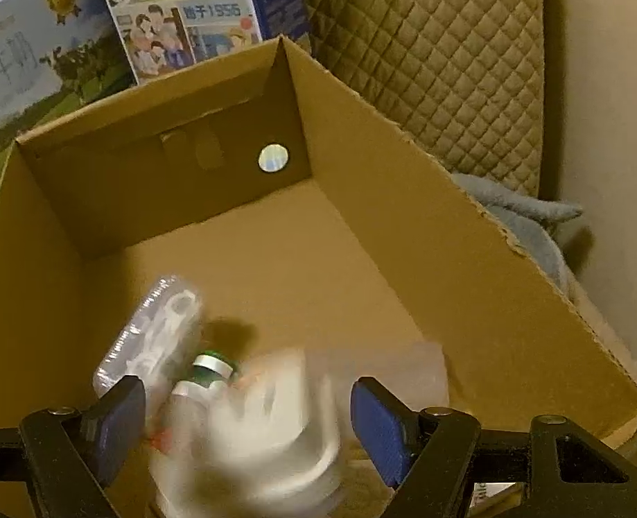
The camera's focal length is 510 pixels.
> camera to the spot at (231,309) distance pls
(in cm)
35.2
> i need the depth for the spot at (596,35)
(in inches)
25.0
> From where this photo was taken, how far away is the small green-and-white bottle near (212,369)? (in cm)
27.7
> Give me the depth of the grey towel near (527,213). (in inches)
28.9
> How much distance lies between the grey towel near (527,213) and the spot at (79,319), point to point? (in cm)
63.2
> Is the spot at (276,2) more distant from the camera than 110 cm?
No.
